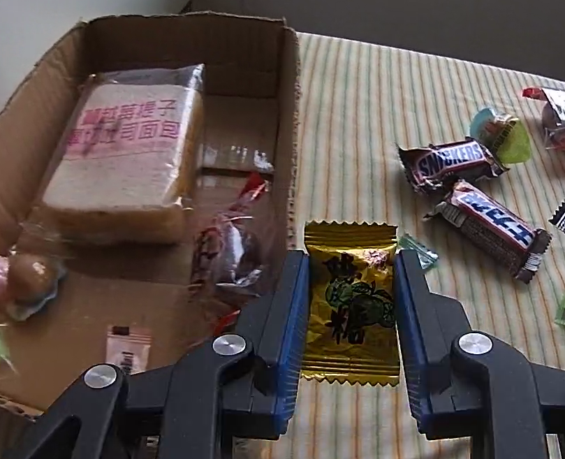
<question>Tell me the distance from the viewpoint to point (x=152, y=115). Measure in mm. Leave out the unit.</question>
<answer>234</answer>
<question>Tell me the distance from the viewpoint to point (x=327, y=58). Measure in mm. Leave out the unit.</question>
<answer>352</answer>
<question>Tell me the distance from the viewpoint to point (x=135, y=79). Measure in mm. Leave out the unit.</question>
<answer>250</answer>
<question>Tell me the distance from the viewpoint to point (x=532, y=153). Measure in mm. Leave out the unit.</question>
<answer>296</answer>
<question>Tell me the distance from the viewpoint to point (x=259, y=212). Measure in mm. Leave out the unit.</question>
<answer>202</answer>
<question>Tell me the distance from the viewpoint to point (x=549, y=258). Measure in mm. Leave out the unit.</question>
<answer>240</answer>
